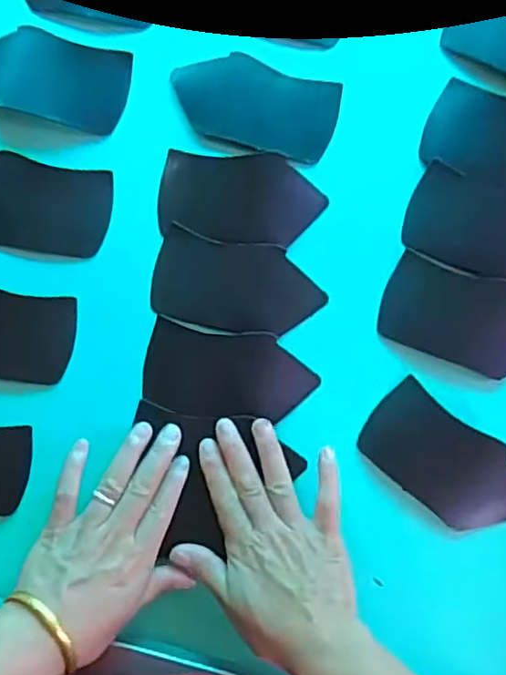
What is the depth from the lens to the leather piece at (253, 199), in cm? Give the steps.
Opposite edges: (158, 190), (327, 205)
Actual size across the line of sight ≈ 13.2 cm
Apparent size = √((327 − 158)² + (205 − 190)²) = 170 px
Focal length ≈ 620 px
Distance = focal length × actual size ÷ apparent size = 620 × 13.2 ÷ 170 = 48.1 cm
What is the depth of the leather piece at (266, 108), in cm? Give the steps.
Opposite edges: (170, 79), (337, 124)
Actual size across the line of sight ≈ 13.9 cm
Apparent size = √((337 − 170)² + (124 − 79)²) = 173 px
Distance = focal length × actual size ÷ apparent size = 620 × 13.9 ÷ 173 = 49.8 cm
